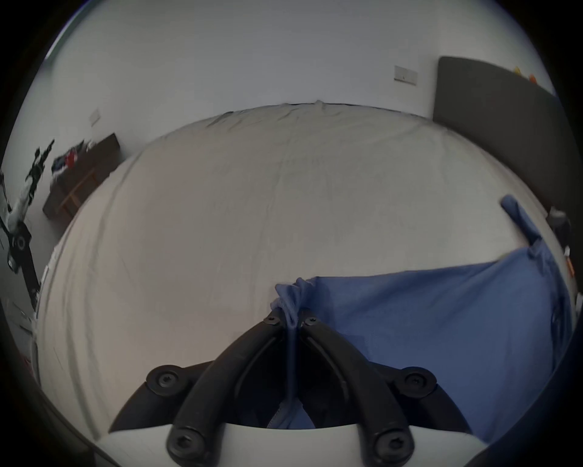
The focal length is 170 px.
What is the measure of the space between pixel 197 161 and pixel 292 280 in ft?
1.10

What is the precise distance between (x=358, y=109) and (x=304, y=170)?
0.69 metres

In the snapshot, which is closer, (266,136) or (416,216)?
(416,216)

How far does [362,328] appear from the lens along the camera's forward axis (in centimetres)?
10.6

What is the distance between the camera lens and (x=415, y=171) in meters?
0.22

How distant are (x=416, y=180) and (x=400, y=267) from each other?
167 millimetres

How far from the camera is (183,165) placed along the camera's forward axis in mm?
317

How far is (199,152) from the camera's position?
14.12 inches

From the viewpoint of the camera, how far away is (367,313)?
0.363 feet

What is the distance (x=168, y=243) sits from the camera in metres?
0.16

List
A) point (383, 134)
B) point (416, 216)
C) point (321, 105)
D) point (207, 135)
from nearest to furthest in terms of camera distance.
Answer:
point (416, 216)
point (383, 134)
point (207, 135)
point (321, 105)

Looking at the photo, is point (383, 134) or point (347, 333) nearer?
point (347, 333)

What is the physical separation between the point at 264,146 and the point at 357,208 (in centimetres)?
24.2

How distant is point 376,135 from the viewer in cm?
34.3

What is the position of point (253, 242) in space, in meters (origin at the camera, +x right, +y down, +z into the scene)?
(-0.035, 0.007, 0.156)

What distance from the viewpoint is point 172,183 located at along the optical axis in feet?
0.86

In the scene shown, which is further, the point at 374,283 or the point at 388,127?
the point at 388,127

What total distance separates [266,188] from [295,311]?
15.8 centimetres

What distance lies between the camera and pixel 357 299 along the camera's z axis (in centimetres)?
11.5

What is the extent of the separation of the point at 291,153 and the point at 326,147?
0.231ft

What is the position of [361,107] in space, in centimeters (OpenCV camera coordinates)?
(35.4, -63.9, 67.6)

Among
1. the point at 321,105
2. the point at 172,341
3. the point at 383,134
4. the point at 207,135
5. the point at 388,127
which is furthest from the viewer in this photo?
the point at 321,105

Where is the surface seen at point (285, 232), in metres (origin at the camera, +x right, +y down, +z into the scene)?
(-0.006, -0.002, 0.160)
